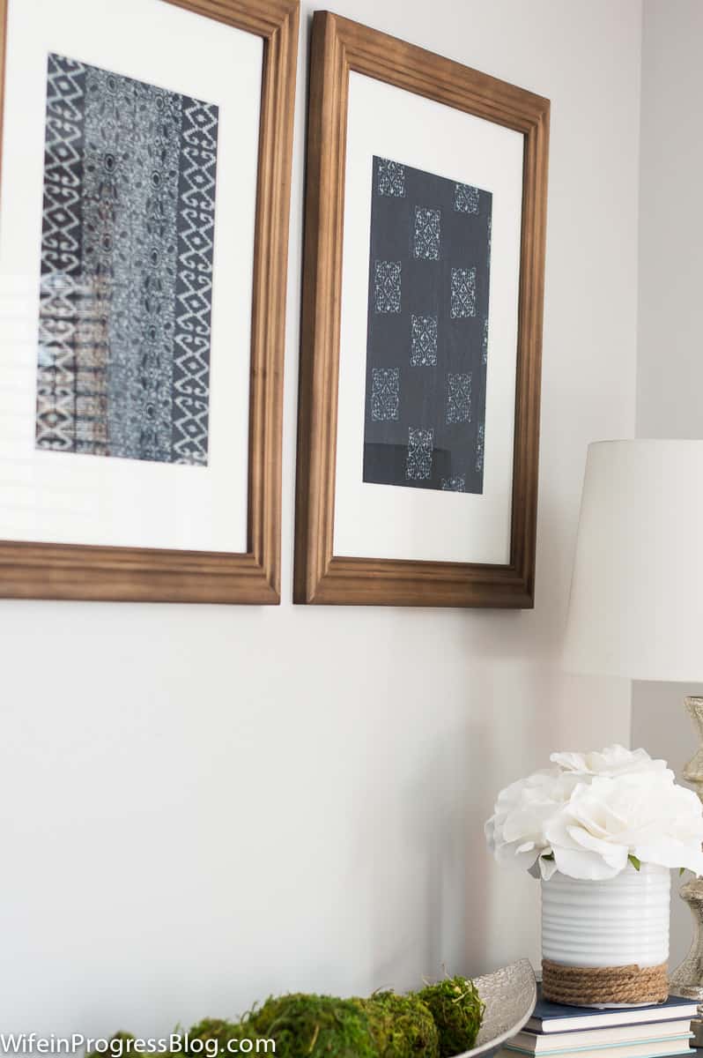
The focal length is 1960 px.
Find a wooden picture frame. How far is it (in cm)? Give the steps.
Position in the image: (323, 324)
Edge pixels: (400, 41), (408, 604)
Size in pixels = √((408 - 400)² + (604 - 41)²) = 563 px
Actual size ≈ 46.0 cm
Distance from the camera = focal length × actual size / size in pixels = 1960 × 46.0 / 563 = 160.1 cm
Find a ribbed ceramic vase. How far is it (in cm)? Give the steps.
Position in the image: (607, 938)
Edge pixels: (566, 1002), (651, 864)
Size in pixels = √((651 - 566)² + (1002 - 864)²) = 162 px
Actual size ≈ 12.8 cm
Distance from the camera = focal length × actual size / size in pixels = 1960 × 12.8 / 162 = 154.9 cm
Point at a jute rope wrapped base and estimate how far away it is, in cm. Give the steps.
Position in the image: (603, 984)
Edge pixels: (543, 983), (668, 985)
Size in pixels = √((668 - 543)² + (985 - 983)²) = 125 px
Actual size ≈ 10.0 cm
Distance from the camera = focal length × actual size / size in pixels = 1960 × 10.0 / 125 = 156.8 cm
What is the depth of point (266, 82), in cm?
152.9
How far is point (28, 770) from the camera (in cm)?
139.4
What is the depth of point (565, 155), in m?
1.823
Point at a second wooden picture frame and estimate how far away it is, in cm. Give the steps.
Position in the image: (417, 329)
Edge pixels: (412, 46), (421, 604)
Size in pixels = √((421 - 412)² + (604 - 46)²) = 558 px
Actual size ≈ 47.1 cm
Distance from the camera = focal length × actual size / size in pixels = 1960 × 47.1 / 558 = 165.4 cm
